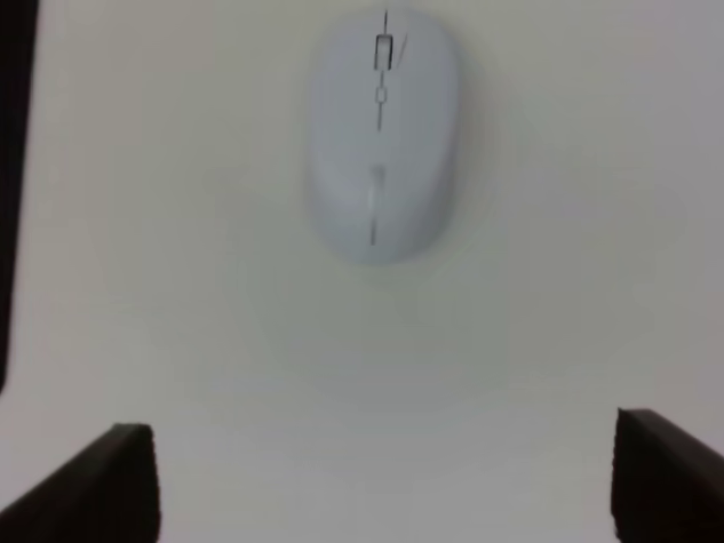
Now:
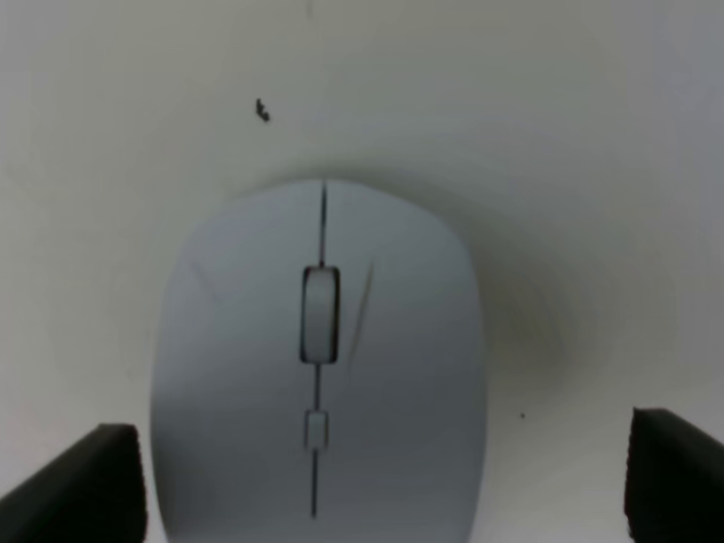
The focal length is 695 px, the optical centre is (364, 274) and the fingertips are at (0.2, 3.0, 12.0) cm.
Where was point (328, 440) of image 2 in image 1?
[386, 99]
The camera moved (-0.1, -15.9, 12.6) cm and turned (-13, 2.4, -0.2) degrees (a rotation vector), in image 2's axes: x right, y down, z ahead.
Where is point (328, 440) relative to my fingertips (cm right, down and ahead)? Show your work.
Match in image 1: (386, 99)
Lens distortion: small
Corrected for the turn = (386, 99) rotated by (13, -2.4, 0.2) degrees = (358, -82)
Parallax in y = -82 − 440 = -522 px
Pixels from centre = -82 − 274 = -356 px
Depth = (focal length × move down − pixels from centre × move ahead) ÷ parallax = (695 × (-15.9) − (-356) × 12.6) ÷ (-522) = (-11050.5 − (-4485.6)) ÷ (-522) = -6564.9 ÷ (-522) = 12.6 cm
Right of the camera = (x − centre x) × depth ÷ focal length = (328 − 364) × 12.6 ÷ 695 = -0.7 cm
Down from the camera = (y − centre y) × depth ÷ focal length = (440 − 274) × 12.6 ÷ 695 = 3.0 cm
From the fingertips = (right, down, depth) − fingertips = (-0.7, 3.0, 12.6) − (0.2, 3.0, 12.0) = (-0.9, 0.0, 0.6) cm
Between the fingers? maybe
